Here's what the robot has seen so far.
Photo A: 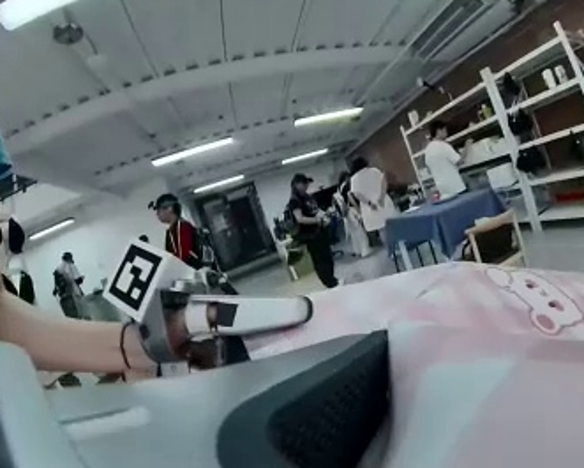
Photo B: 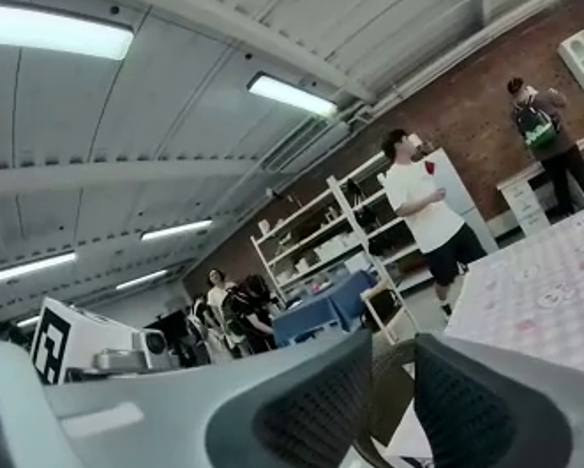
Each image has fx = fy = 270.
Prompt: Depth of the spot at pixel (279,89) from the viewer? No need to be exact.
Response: 7 ft

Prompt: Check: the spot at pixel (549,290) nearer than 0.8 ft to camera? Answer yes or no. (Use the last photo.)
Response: no

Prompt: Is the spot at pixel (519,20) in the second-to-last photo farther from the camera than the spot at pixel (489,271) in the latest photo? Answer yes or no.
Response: yes

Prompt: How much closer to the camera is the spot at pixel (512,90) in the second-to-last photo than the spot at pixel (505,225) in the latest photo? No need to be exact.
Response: 3 ft

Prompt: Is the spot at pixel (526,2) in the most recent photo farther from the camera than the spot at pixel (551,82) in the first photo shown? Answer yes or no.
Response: yes

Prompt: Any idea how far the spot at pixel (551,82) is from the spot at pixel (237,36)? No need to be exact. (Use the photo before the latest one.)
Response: 10 ft

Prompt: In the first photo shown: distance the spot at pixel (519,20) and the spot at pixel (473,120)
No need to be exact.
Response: 5 ft

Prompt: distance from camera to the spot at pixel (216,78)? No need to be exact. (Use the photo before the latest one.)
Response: 9 ft

